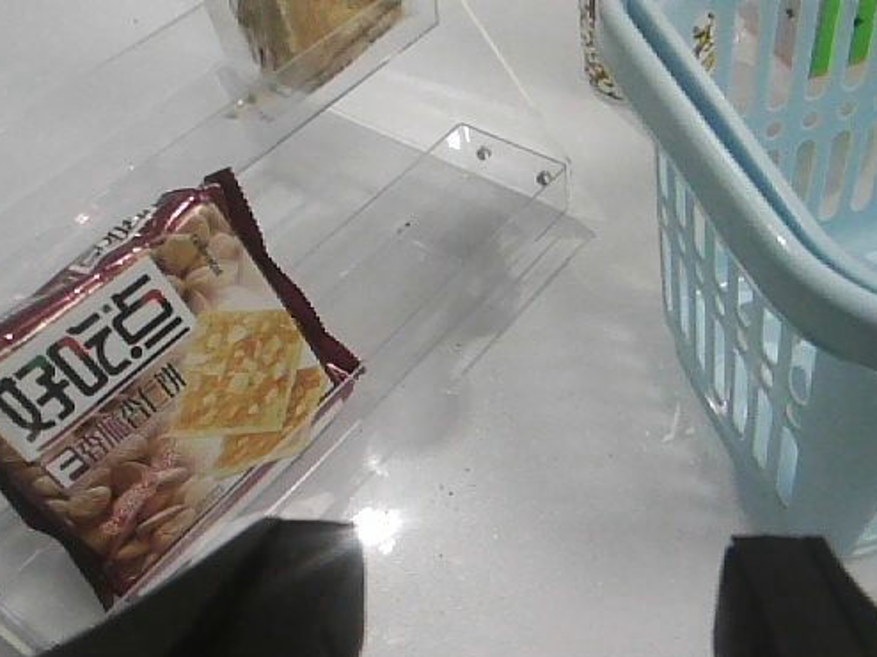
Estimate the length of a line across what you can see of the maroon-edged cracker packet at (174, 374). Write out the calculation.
True span ≈ 13.9 cm
Endpoints: (4, 494), (297, 288)
Span in the image = √((297 - 4)² + (494 - 288)²) = 358 px
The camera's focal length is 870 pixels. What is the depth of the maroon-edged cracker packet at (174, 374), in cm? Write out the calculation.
Distance = focal length × true span / span in the image = 870 × 13.9 / 358 = 33.8 cm
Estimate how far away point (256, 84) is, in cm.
40.2
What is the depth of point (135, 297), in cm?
32.8
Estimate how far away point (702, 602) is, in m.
0.365
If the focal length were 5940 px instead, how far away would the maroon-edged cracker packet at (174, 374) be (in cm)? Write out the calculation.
Distance = focal length × true span / span in the image = 5940 × 13.9 / 358 = 230.6 cm
